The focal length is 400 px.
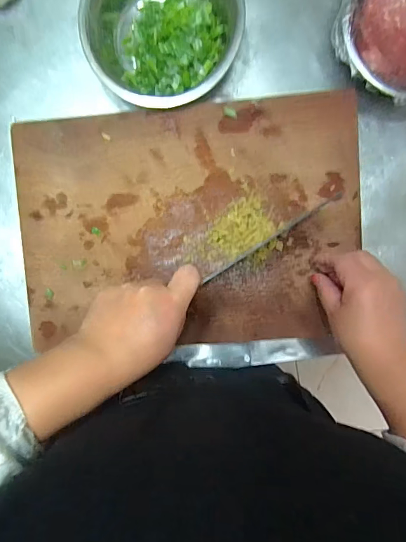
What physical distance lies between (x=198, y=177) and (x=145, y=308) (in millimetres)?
195

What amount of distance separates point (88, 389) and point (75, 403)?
0.046 feet

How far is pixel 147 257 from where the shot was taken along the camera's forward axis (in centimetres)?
46.9

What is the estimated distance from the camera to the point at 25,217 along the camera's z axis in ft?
1.518

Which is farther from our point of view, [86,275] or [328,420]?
[86,275]

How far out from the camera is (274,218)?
1.522 ft

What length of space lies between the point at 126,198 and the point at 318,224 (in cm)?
22.3

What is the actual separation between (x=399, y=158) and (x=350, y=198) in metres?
0.084

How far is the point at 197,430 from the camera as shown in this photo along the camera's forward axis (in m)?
0.350

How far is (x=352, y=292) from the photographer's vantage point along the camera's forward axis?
382 mm

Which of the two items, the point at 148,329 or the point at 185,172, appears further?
the point at 185,172

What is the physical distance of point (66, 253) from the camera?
46.6cm

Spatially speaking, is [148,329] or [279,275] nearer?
[148,329]

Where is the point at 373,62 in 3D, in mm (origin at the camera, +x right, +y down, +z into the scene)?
(191, -234, 475)

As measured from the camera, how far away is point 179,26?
0.458m

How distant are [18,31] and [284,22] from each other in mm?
321

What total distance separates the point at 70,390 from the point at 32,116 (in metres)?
0.364

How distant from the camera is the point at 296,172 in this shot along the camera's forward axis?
46.3 cm

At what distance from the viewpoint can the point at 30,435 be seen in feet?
0.886

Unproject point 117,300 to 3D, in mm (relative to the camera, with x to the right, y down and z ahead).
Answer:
(-73, 26, 336)

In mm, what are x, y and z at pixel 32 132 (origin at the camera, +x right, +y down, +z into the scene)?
(-199, -160, 458)
